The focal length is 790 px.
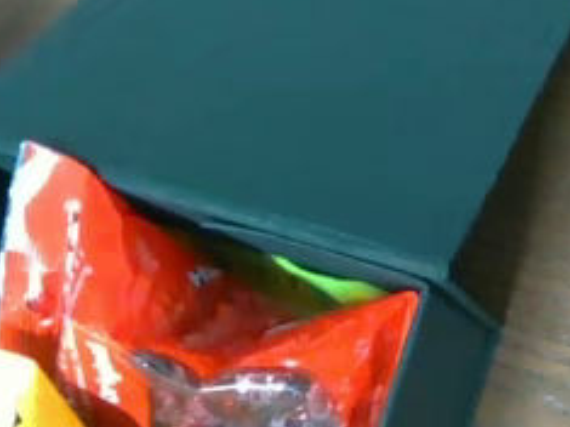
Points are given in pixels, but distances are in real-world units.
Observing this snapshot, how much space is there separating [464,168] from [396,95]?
4.1 centimetres

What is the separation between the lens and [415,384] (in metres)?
0.212

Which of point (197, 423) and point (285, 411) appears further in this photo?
point (197, 423)

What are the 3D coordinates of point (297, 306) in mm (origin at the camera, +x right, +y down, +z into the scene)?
(5, 32, 266)

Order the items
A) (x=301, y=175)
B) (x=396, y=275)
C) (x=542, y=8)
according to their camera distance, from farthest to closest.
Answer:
(x=542, y=8)
(x=301, y=175)
(x=396, y=275)

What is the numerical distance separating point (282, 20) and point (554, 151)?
0.111 m

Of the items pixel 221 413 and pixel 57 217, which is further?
pixel 57 217

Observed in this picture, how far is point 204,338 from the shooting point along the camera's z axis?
24.8 centimetres

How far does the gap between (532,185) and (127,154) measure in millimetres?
142

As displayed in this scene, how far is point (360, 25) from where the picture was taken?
28.3cm

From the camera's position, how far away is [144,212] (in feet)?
0.871

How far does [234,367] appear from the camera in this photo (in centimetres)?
22.8

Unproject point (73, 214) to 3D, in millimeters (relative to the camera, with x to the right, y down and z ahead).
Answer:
(-66, 1, 262)

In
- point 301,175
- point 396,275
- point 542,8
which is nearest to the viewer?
point 396,275

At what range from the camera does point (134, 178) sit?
258 millimetres

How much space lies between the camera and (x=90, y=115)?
0.285m

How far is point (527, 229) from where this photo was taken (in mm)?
276

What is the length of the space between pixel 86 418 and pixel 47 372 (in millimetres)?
21

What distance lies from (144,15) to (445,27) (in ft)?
0.398

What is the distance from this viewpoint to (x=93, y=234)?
257 mm

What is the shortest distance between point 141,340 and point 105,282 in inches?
0.87

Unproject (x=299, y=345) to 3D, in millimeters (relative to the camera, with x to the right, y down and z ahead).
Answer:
(5, 38, 223)

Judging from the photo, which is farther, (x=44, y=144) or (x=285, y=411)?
(x=44, y=144)
